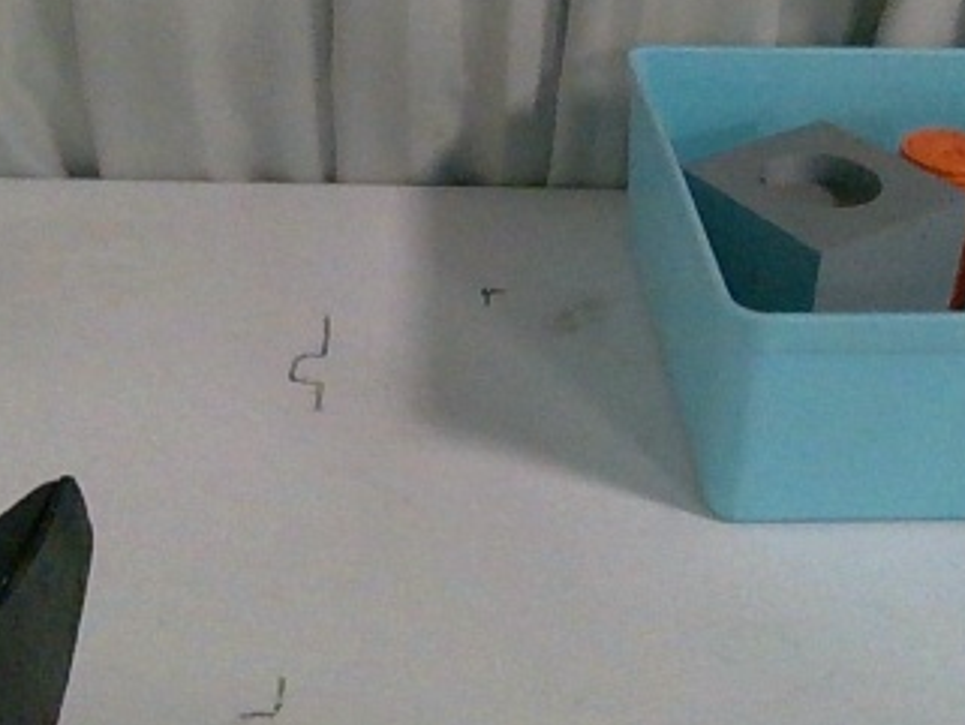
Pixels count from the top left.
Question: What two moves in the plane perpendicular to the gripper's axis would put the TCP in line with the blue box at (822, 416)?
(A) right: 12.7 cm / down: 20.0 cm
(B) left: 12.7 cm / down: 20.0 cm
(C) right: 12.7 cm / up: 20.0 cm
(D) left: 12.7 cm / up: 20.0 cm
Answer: A

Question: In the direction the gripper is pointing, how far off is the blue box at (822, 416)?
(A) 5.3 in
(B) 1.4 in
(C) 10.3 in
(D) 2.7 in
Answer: C

